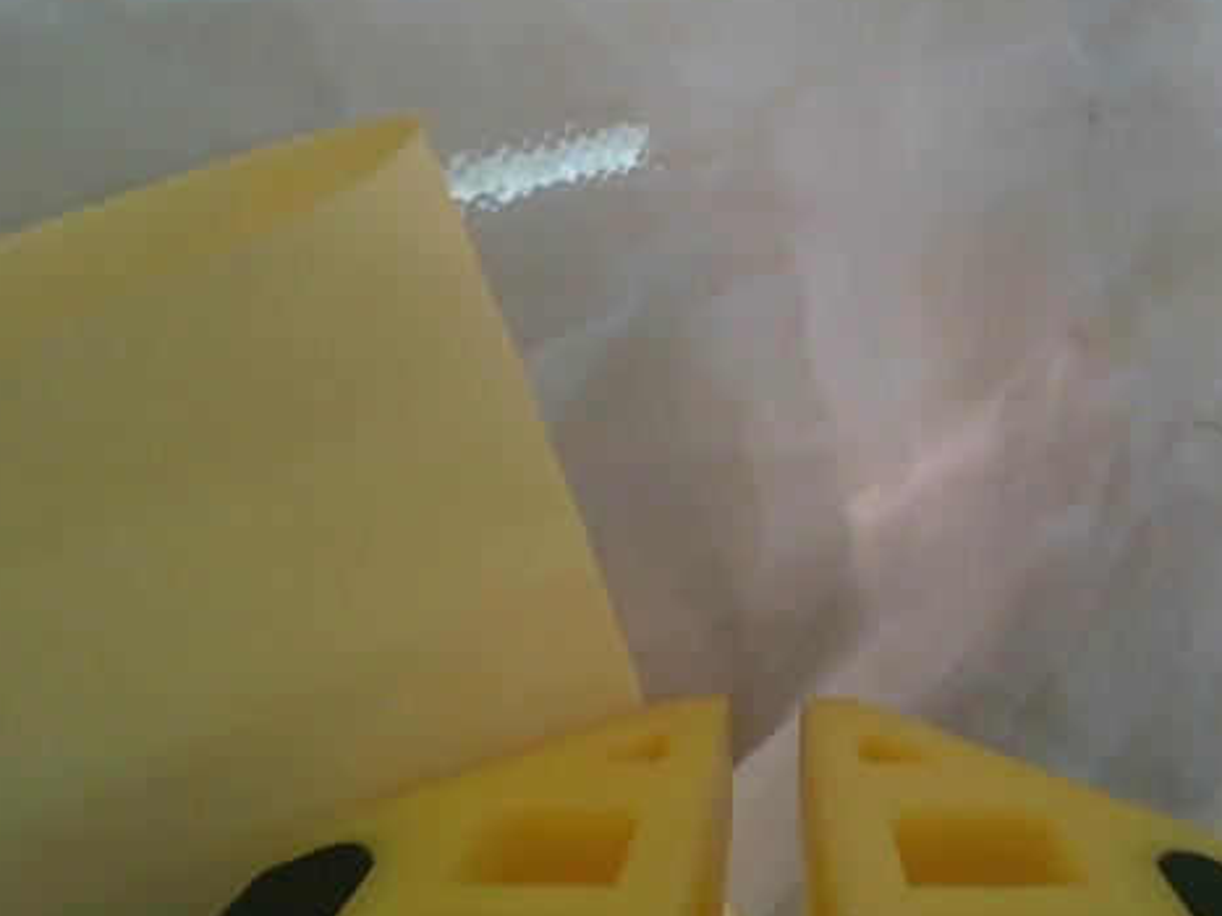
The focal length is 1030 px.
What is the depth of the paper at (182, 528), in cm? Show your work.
True span ≈ 4.2 cm
Endpoints: (74, 216), (289, 834)
Span in the image = sqrt((289 - 74)^2 + (834 - 216)^2) = 654 px
Distance from the camera = focal length * true span / span in the image = 1030 * 4.2 / 654 = 6.6 cm
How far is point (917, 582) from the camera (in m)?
0.11
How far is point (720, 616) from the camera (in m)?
0.09
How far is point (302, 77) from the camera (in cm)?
6.5
